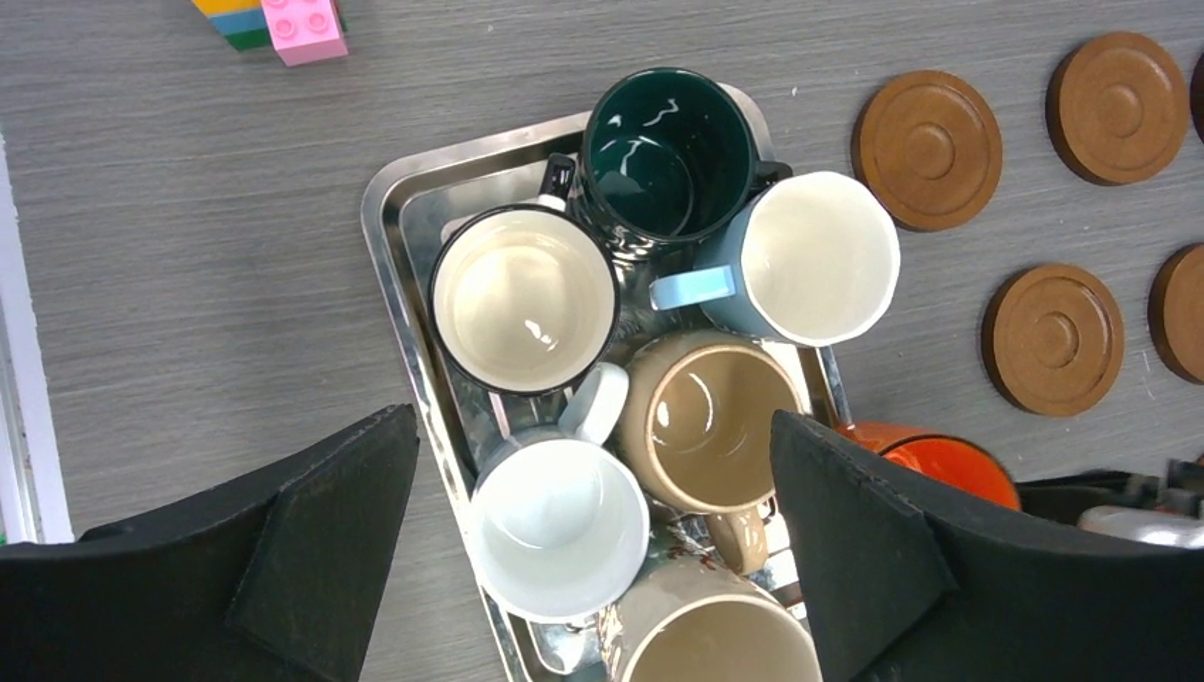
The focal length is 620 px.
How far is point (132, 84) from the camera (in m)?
0.342
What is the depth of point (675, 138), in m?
0.370
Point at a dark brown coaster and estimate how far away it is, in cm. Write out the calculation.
Pixel: (1176, 291)
Edges: (1176, 253), (1176, 372)
Size in the image = 372 - 253 = 119 px
Real size ≈ 9.0 cm
Distance = focal length · real size / size in the image = 620 · 9.0 / 119 = 46.9 cm
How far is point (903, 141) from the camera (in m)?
0.416
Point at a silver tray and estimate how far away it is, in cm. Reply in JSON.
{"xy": [440, 185], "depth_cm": 36.9}
